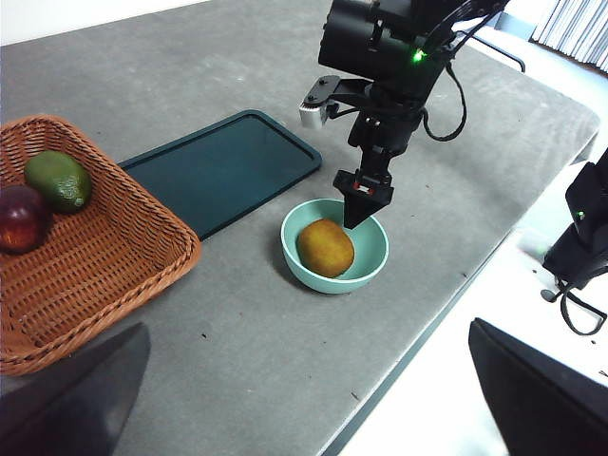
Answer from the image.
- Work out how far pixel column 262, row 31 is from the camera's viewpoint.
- 0.889 m
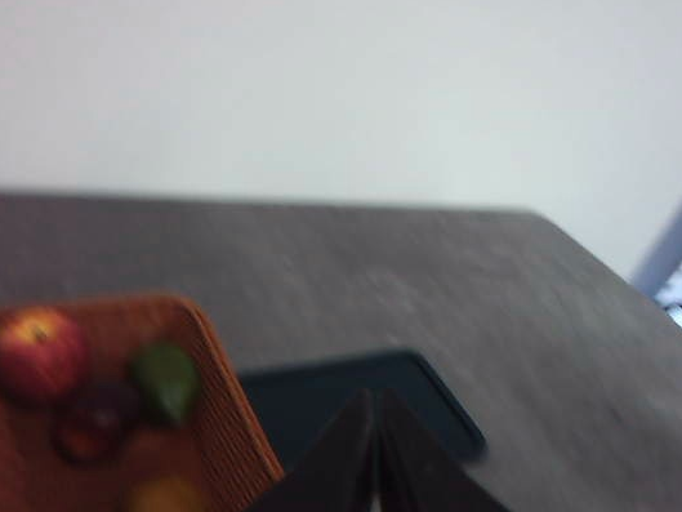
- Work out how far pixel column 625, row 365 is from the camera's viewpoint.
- 0.862 m
